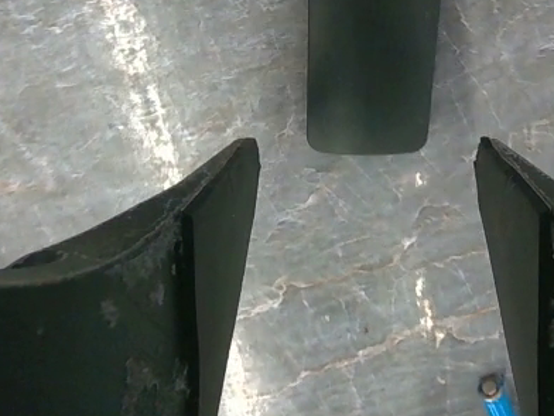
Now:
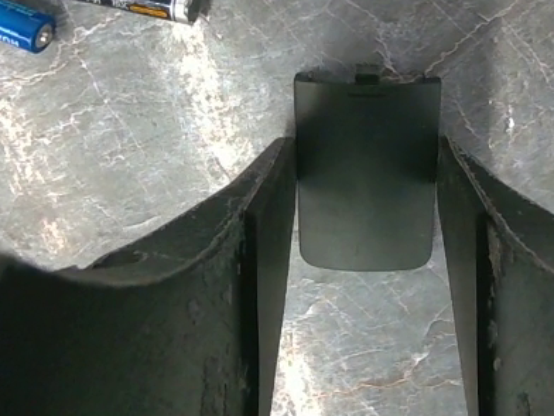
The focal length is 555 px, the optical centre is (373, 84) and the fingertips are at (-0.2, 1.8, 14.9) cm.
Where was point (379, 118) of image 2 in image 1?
[387, 7]
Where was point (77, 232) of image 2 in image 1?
[85, 124]
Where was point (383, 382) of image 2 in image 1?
[374, 267]
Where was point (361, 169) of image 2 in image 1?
[368, 56]
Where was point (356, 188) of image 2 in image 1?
[363, 74]
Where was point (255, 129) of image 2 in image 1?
[268, 20]
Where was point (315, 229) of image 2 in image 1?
[321, 116]
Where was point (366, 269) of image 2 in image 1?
[368, 153]
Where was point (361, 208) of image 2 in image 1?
[366, 94]
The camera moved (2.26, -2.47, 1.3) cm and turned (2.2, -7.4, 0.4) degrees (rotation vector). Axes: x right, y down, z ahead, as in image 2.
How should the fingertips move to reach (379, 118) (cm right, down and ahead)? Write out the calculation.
In image 1: (387, 7)
Lens distortion: small
Corrected for the turn = (387, 7) rotated by (-2.2, 7.4, -0.4) degrees = (459, 28)
Shift in y = 28 − 118 = -90 px
Pixels from centre = 28 − 84 = -56 px
Depth = (focal length × move down − pixels from centre × move ahead) ÷ shift = (555 × (-2.47) − (-56) × 1.3) ÷ (-90) = (-1370.85 − (-72.8)) ÷ (-90) = -1298.05 ÷ (-90) = 14.4 cm
Right of the camera = (x − centre x) × depth ÷ focal length = (379 − 373) × 14.4 ÷ 555 = 0.2 cm
Down from the camera = (y − centre y) × depth ÷ focal length = (118 − 84) × 14.4 ÷ 555 = 0.9 cm
Offset = (right, down, depth) − fingertips = (0.2, 0.9, 14.4) − (-0.2, 1.8, 14.9) = (0.4, -0.9, -0.5) cm
Between the fingers? maybe
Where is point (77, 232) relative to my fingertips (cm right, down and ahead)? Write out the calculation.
In image 1: (85, 124)
Lens distortion: small
Corrected for the turn = (85, 124) rotated by (-2.2, 7.4, -0.4) degrees = (170, 144)
Shift in x = 170 − 77 = 93 px
Pixels from centre = 170 − 373 = -203 px
Depth = (focal length × move right − pixels from centre × move ahead) ÷ shift = (555 × 2.26 − (-203) × 1.3) ÷ 93 = (1254.3 − (-263.9)) ÷ 93 = 1518.2 ÷ 93 = 16.3 cm
Right of the camera ≈ -8.9 cm
Down from the camera ≈ 4.4 cm
Offset = (right, down, depth) − fingertips = (-8.9, 4.4, 16.3) − (-0.2, 1.8, 14.9) = (-8.7, 2.6, 1.4) cm
Between the fingers? no
